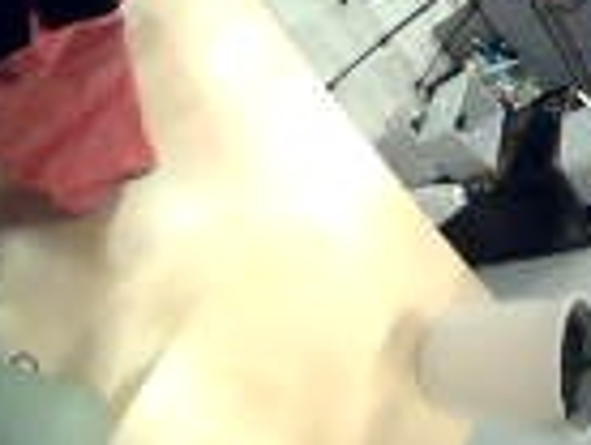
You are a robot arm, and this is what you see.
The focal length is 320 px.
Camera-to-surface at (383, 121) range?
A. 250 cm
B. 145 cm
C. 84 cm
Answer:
B
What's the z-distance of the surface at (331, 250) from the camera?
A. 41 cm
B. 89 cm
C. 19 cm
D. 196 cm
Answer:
A
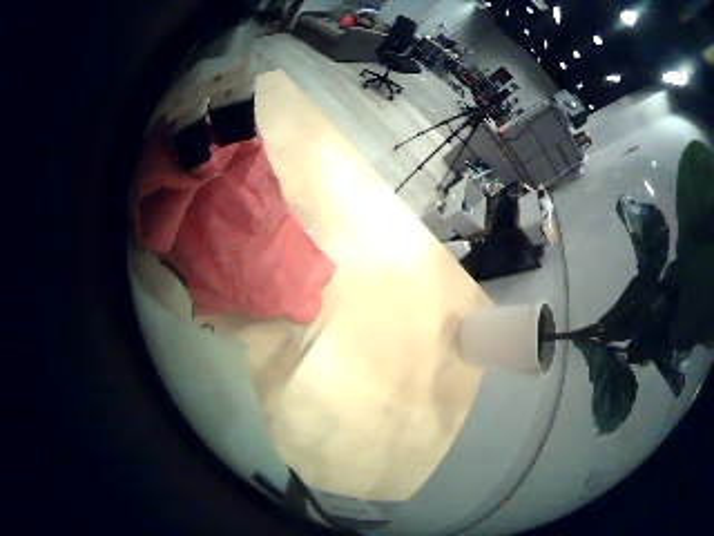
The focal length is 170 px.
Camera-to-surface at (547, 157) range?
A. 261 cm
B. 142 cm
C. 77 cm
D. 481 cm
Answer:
B
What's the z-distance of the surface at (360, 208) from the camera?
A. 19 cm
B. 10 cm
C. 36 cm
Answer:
C
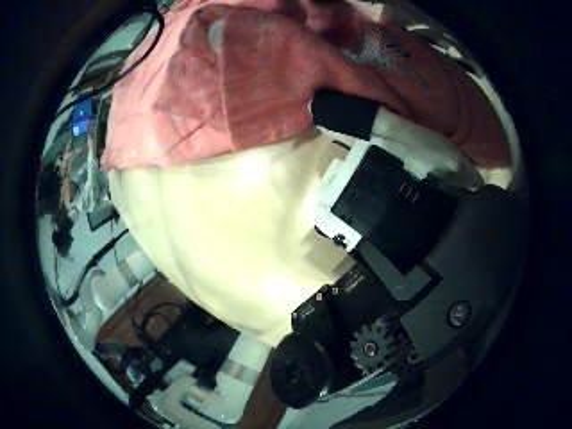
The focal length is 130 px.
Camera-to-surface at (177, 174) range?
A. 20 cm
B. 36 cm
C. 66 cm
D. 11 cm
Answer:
D
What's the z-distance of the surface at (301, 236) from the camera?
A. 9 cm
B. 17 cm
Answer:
A
